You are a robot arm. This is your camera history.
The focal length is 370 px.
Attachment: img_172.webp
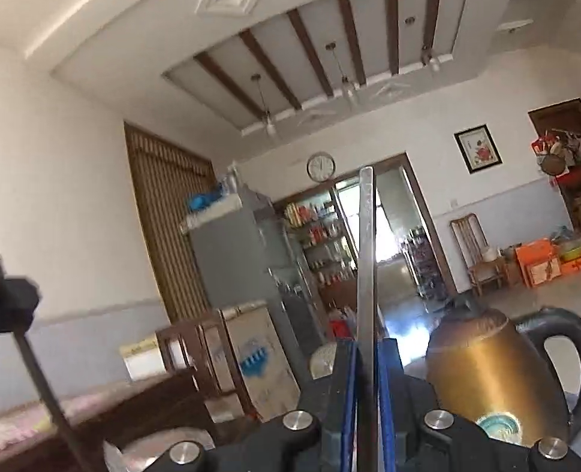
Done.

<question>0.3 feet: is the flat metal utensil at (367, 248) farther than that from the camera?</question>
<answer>Yes.</answer>
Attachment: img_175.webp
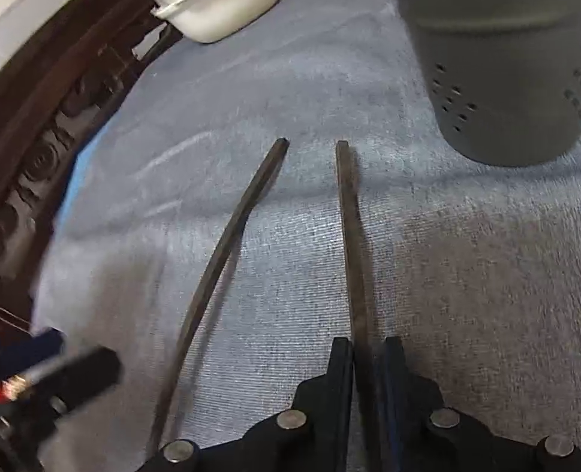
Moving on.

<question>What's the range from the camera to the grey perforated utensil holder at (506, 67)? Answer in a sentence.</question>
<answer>The grey perforated utensil holder at (506, 67) sits 0.3 feet from the camera.</answer>
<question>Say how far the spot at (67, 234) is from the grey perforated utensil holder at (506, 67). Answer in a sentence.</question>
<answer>The Euclidean distance from the spot at (67, 234) to the grey perforated utensil holder at (506, 67) measures 1.4 feet.</answer>
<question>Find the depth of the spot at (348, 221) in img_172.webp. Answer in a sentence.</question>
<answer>Measured from the camera, the spot at (348, 221) in img_172.webp is 15.5 feet away.</answer>
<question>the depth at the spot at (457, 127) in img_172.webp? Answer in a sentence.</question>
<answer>The range from the camera to the spot at (457, 127) in img_172.webp is 14.0 feet.</answer>
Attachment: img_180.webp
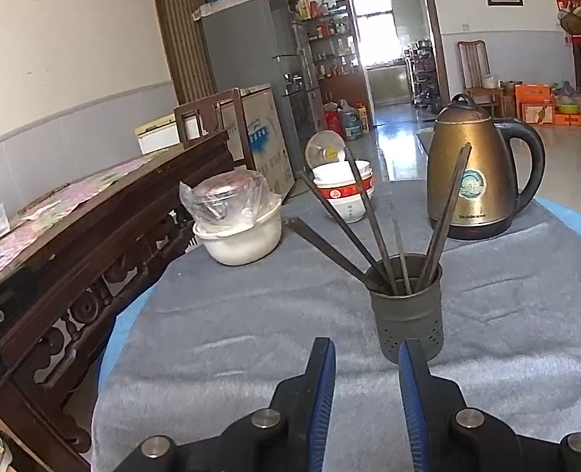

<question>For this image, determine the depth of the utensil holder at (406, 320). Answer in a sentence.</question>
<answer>The photo places the utensil holder at (406, 320) at a depth of 1.1 feet.</answer>
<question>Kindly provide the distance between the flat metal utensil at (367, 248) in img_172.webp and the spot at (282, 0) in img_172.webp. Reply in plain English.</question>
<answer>Straight-line distance, the flat metal utensil at (367, 248) in img_172.webp to the spot at (282, 0) in img_172.webp: 8.7 feet.</answer>
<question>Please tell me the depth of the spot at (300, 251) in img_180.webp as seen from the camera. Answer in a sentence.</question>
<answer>The distance from the camera to the spot at (300, 251) in img_180.webp is 2.3 feet.</answer>
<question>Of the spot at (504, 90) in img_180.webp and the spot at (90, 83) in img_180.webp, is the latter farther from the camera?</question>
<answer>No.</answer>
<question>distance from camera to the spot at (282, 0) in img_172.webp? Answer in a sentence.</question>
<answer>Looking through the camera, the spot at (282, 0) in img_172.webp is about 7.2 feet away.</answer>
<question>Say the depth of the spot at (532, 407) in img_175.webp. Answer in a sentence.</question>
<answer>The distance from the camera to the spot at (532, 407) in img_175.webp is 0.3 feet.</answer>
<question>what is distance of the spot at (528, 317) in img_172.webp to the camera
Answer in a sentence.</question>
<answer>Along the camera's viewing axis, the spot at (528, 317) in img_172.webp is 1.0 feet out.</answer>
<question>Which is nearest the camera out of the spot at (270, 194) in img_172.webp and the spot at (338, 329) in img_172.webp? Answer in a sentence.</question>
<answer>Between the spot at (338, 329) in img_172.webp and the spot at (270, 194) in img_172.webp, the nearer to the camera turns out to be the spot at (338, 329) in img_172.webp.</answer>
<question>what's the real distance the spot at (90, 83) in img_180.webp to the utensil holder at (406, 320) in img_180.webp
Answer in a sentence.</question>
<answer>The distance of the spot at (90, 83) in img_180.webp from the utensil holder at (406, 320) in img_180.webp is about 7.0 feet.</answer>
